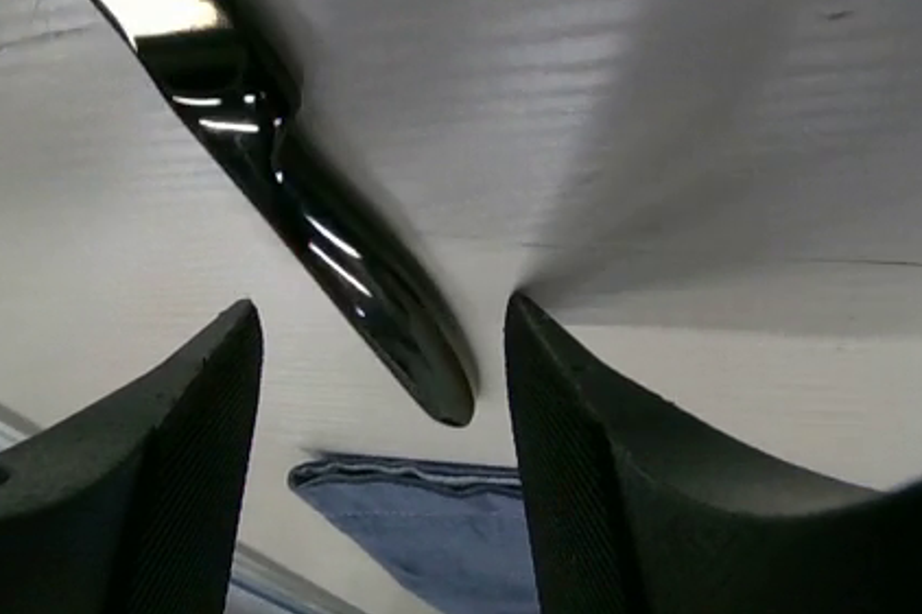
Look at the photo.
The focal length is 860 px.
> What lateral offset do the fingertips have to make up to be aligned with the dark blue cloth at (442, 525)? Use a full sentence.
Laterally, the dark blue cloth lies away from the gripper tips by 18 mm to the right.
> How far ahead of the fingertips, along the approach axis, is the dark blue cloth? Use a full sentence.
The approach depth from the fingertips to the dark blue cloth is about 10 mm.
